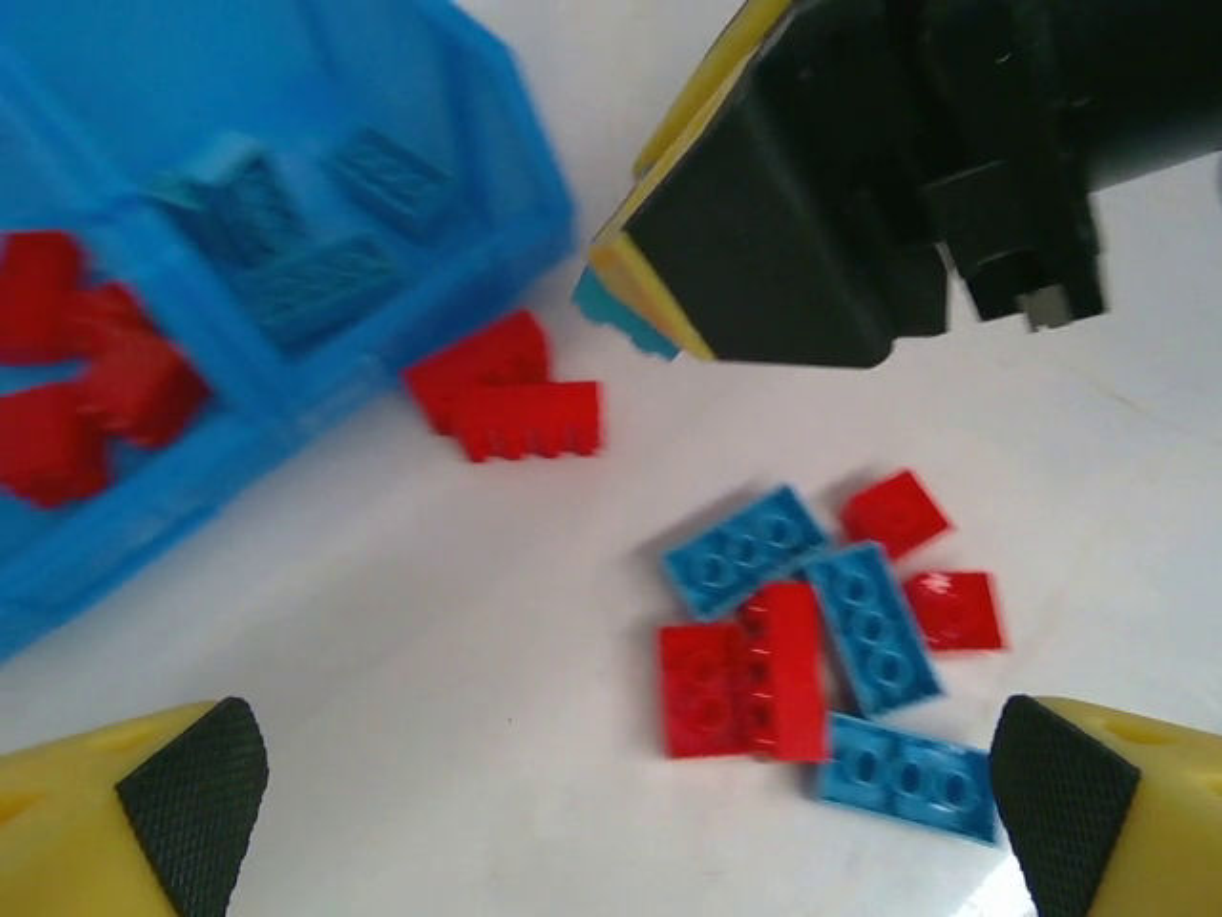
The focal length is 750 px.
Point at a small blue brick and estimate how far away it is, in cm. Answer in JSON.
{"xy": [884, 772], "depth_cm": 26.9}
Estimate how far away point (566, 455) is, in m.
0.342
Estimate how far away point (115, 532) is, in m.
0.273
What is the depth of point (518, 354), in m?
0.329
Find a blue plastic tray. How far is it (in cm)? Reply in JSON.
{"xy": [117, 90], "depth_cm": 37.6}
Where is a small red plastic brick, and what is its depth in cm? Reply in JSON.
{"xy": [892, 514], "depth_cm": 30.9}
